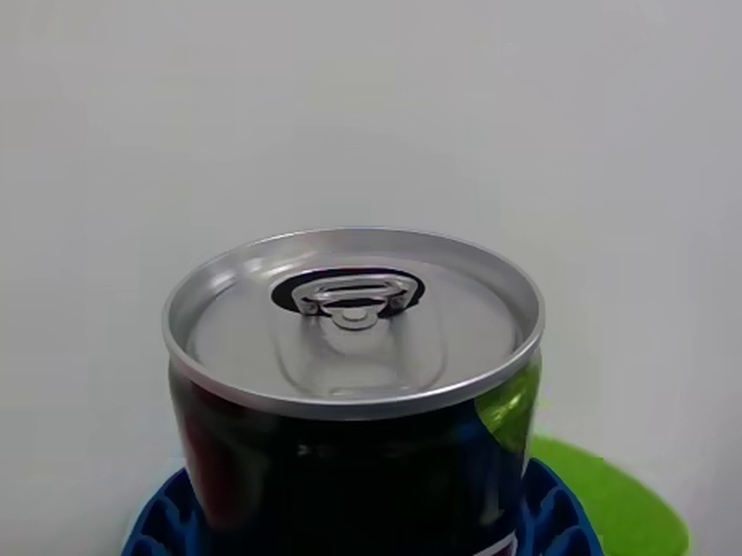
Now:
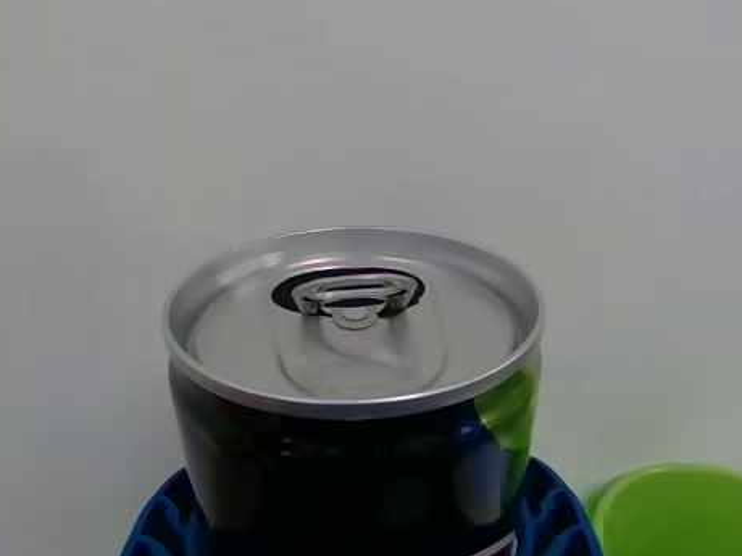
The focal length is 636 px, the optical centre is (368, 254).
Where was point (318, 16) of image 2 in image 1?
[338, 121]
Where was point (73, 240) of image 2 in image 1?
[199, 220]
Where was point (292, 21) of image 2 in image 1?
[326, 121]
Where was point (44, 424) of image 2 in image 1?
[154, 331]
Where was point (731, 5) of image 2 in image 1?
[538, 143]
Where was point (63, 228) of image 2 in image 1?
[197, 212]
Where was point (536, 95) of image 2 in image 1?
[438, 177]
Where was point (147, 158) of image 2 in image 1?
[245, 181]
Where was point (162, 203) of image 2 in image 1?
[247, 207]
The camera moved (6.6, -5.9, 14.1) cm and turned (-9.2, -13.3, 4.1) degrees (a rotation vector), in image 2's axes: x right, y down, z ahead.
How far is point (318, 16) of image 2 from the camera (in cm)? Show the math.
In image 1: (338, 121)
Lens distortion: small
With the camera's turn undone = (338, 121) rotated by (9.2, 13.3, -4.1) degrees = (475, 4)
Shift in x = 475 - 318 = 157 px
Pixels from centre = 475 - 368 = 107 px
Depth = (focal length * move right - pixels from centre * move ahead) / shift = (636 * 6.6 - 107 * 14.1) / 157 = (4197.6 - 1508.7) / 157 = 2688.9 / 157 = 17.1 cm
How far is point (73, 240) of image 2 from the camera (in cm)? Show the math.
In image 1: (199, 220)
Lens distortion: small
With the camera's turn undone = (199, 220) rotated by (9.2, 13.3, -4.1) degrees = (343, 125)
Shift in x = 343 - 73 = 270 px
Pixels from centre = 343 - 368 = -25 px
Depth = (focal length * move right - pixels from centre * move ahead) / shift = (636 * 6.6 - (-25) * 14.1) / 270 = (4197.6 - (-352.5)) / 270 = 4550.1 / 270 = 16.9 cm
